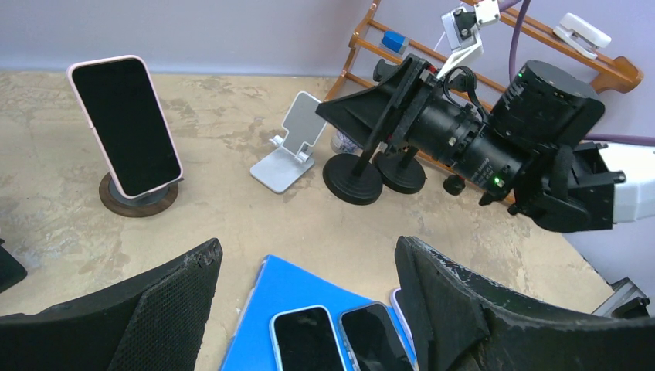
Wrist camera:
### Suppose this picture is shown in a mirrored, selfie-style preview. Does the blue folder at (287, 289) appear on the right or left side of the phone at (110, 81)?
left

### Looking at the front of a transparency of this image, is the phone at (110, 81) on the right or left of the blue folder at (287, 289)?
left

